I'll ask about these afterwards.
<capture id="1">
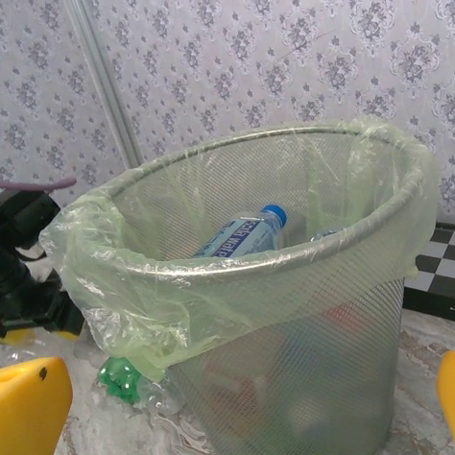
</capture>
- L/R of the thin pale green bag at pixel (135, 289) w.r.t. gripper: Left
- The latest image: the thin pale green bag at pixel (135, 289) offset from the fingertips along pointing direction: 4.4 inches
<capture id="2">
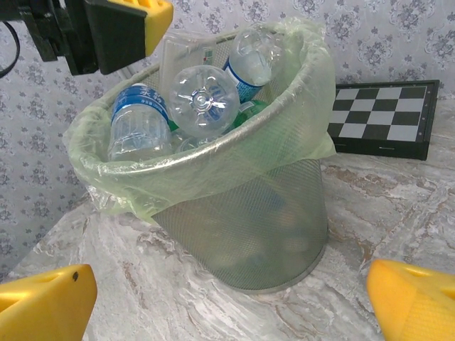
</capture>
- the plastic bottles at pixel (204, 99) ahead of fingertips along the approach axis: 6.7 inches
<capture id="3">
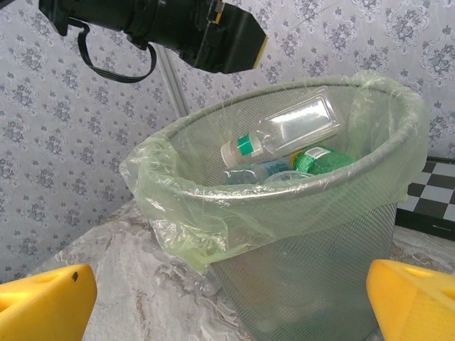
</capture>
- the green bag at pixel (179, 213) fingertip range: 5.7 inches
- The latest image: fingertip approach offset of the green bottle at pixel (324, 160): 7.9 inches
